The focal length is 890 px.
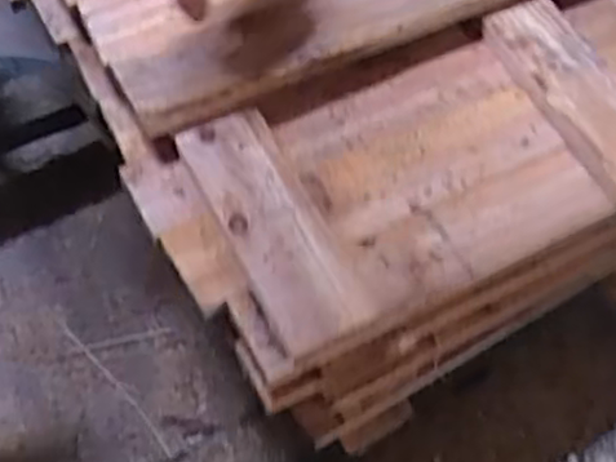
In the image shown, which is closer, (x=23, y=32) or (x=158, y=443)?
(x=158, y=443)

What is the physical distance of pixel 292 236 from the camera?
68.2 centimetres

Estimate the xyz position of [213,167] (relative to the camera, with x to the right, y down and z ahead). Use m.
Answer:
(-0.075, -0.051, 0.711)

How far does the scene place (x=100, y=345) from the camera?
0.966 metres

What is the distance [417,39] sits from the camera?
0.822 m

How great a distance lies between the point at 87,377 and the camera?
0.938 meters

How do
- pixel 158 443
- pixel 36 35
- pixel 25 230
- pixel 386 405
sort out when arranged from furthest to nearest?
pixel 36 35, pixel 25 230, pixel 158 443, pixel 386 405

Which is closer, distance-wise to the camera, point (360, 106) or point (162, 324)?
point (360, 106)

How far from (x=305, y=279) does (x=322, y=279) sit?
0.50 inches

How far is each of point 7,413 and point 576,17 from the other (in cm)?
68.5

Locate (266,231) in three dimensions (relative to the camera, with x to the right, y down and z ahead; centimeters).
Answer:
(-3.1, 0.1, 68.0)

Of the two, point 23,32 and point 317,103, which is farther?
point 23,32

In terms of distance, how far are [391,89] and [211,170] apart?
188 millimetres

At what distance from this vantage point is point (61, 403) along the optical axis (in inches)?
36.19

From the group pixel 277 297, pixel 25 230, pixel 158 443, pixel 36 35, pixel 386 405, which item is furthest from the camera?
pixel 36 35

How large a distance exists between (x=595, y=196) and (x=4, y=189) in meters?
0.674

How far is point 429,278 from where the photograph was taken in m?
0.690

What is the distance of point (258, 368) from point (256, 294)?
5.6 centimetres

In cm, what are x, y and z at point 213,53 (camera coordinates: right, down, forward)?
(-7.8, -14.8, 74.8)

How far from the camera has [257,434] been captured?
788 millimetres

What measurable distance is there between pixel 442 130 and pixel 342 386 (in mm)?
243

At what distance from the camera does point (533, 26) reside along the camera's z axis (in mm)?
825

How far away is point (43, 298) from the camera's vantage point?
3.220 ft
